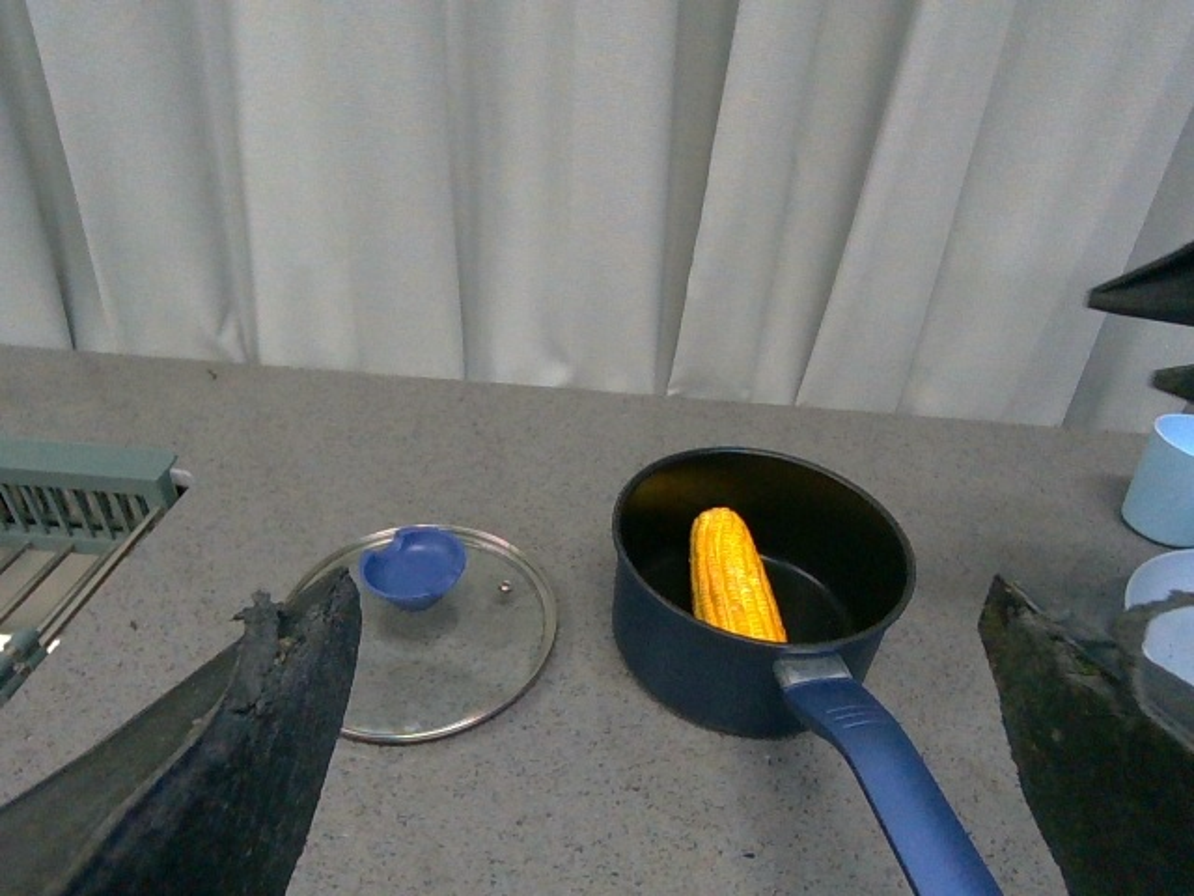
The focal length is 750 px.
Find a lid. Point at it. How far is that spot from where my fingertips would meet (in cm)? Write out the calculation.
Where the fingertips would meet: pixel (661, 616), depth ≈ 10.2 cm
Lid: pixel (441, 667), depth ≈ 43.5 cm
Ahead = object depth − fingertip depth = 43.5 − 10.2 = 33.3 cm
Right of the fingertips ≈ -9.9 cm
Down from the fingertips ≈ 10.0 cm
Straight-line distance = √(ahead² + right² + down²) = √(33.3² + (-9.9)² + 10.0²) = 36.2 cm
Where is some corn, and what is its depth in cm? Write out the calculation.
Location: (732, 588)
Edge pixels: (692, 592), (763, 570)
Span in pixels = √((763 − 692)² + (592 − 570)²) = 74 px
Physical span ≈ 4.4 cm
Distance from the camera = focal length × physical span / span in pixels = 750 × 4.4 / 74 = 44.6 cm
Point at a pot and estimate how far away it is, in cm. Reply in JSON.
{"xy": [834, 551], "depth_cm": 48.0}
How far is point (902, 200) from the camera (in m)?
0.594
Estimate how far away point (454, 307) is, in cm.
68.8
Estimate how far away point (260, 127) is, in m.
0.604
